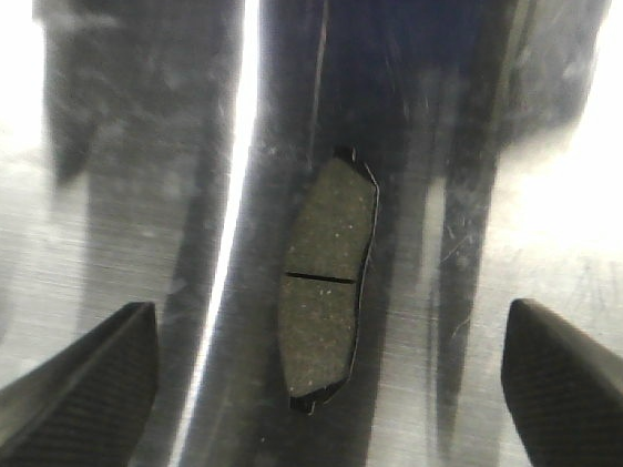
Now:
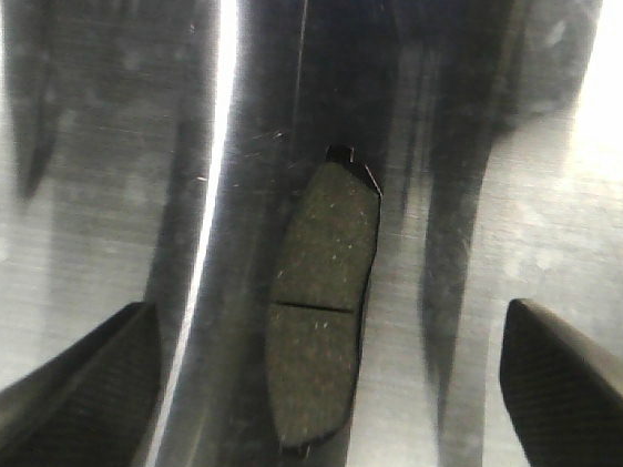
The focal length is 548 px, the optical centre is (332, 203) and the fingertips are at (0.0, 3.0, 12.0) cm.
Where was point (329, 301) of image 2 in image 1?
[332, 272]
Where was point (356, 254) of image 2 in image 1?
[355, 233]
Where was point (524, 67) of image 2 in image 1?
[524, 89]
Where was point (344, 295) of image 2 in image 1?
[345, 267]
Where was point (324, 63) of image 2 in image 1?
[332, 83]
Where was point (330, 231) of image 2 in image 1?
[334, 213]
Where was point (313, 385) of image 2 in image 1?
[317, 343]
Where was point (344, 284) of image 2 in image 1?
[345, 258]
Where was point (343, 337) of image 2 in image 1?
[344, 303]
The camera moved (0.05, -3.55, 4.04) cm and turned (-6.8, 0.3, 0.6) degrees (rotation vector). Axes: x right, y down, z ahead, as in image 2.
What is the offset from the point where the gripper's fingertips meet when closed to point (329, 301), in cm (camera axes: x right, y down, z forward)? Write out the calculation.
In image 1: (332, 272)
Lens distortion: small
With the camera's turn undone = (332, 272) rotated by (6.8, -0.3, -0.6) degrees = (330, 207)
Parallax in y = 207 − 301 = -94 px
Pixels from centre = 207 − 203 = 4 px
Depth = (focal length × move down − pixels from centre × move ahead) ÷ parallax = (548 × (-3.55) − 4 × 4.04) ÷ (-94) = (-1945.4 − 16.16) ÷ (-94) = -1961.56 ÷ (-94) = 20.9 cm
Right of the camera = (x − centre x) × depth ÷ focal length = (329 − 332) × 20.9 ÷ 548 = -0.1 cm
Down from the camera = (y − centre y) × depth ÷ focal length = (301 − 203) × 20.9 ÷ 548 = 3.7 cm
Offset = (right, down, depth) − fingertips = (-0.1, 3.7, 20.9) − (0.0, 3.0, 12.0) = (-0.1, 0.7, 8.9) cm
Between the fingers? no
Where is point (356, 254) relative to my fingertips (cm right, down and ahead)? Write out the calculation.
In image 1: (355, 233)
Lens distortion: small
With the camera's turn undone = (355, 233) rotated by (6.8, -0.3, -0.6) degrees = (352, 168)
Parallax in y = 168 − 254 = -86 px
Pixels from centre = 168 − 203 = -35 px
Depth = (focal length × move down − pixels from centre × move ahead) ÷ parallax = (548 × (-3.55) − (-35) × 4.04) ÷ (-86) = (-1945.4 − (-141.4)) ÷ (-86) = -1804 ÷ (-86) = 21.0 cm
Right of the camera = (x − centre x) × depth ÷ focal length = (356 − 332) × 21.0 ÷ 548 = 0.9 cm
Down from the camera = (y − centre y) × depth ÷ focal length = (254 − 203) × 21.0 ÷ 548 = 2.0 cm
Offset = (right, down, depth) − fingertips = (0.9, 2.0, 21.0) − (0.0, 3.0, 12.0) = (0.9, -1.0, 9.0) cm
Between the fingers? no
